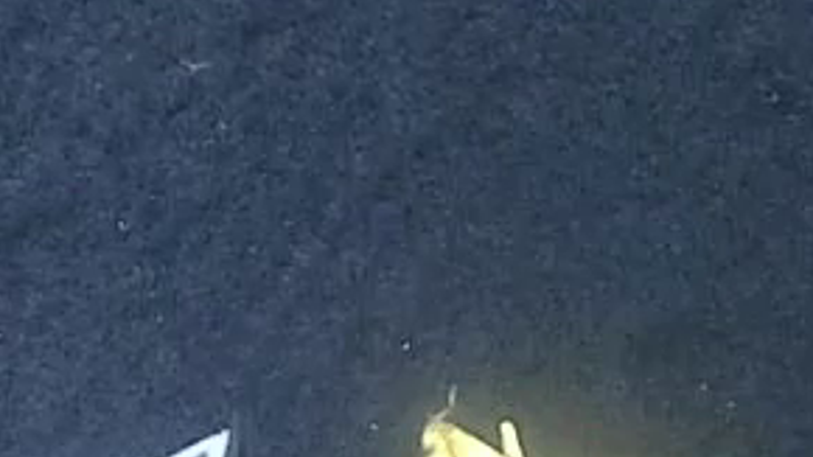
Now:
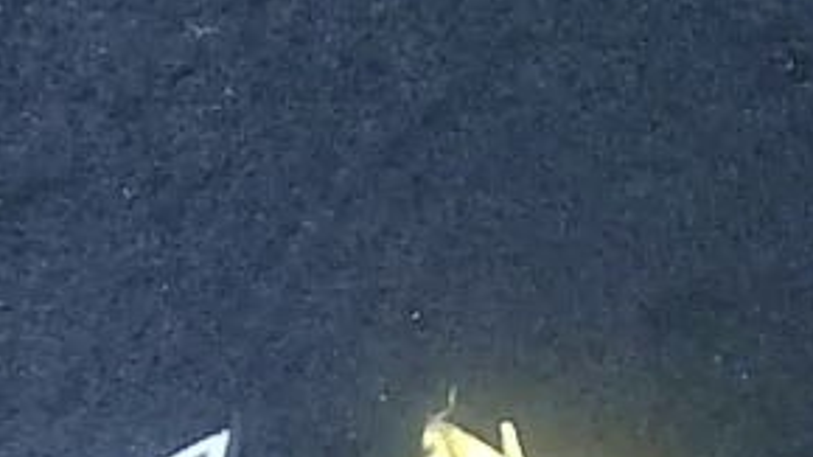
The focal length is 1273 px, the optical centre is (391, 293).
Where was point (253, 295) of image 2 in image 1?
[247, 326]
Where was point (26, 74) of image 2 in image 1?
[24, 109]
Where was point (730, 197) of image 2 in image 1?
[716, 228]
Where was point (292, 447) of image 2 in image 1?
out of view
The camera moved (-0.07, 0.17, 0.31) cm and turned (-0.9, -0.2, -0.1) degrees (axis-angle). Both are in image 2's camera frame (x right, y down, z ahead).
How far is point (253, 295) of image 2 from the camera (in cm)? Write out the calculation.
In image 1: (247, 326)
Lens distortion: small
Corrected for the turn = (247, 326) rotated by (0.9, 0.2, 0.1) degrees = (251, 306)
Shift in y = 306 - 295 = 11 px
Pixels from centre = 306 - 293 = 13 px
Depth = (focal length × move down - pixels from centre × move ahead) / shift = (1273 × 0.17 - 13 × 0.31) / 11 = (216.41 - 4.03) / 11 = 212.38 / 11 = 19.3 cm
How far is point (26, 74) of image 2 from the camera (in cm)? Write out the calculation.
In image 1: (24, 109)
Lens distortion: small
Corrected for the turn = (24, 109) rotated by (0.9, 0.2, 0.1) degrees = (28, 88)
Shift in y = 88 - 74 = 14 px
Pixels from centre = 88 - 293 = -205 px
Depth = (focal length × move down - pixels from centre × move ahead) / shift = (1273 × 0.17 - (-205) × 0.31) / 14 = (216.41 - (-63.55)) / 14 = 279.96 / 14 = 20.0 cm
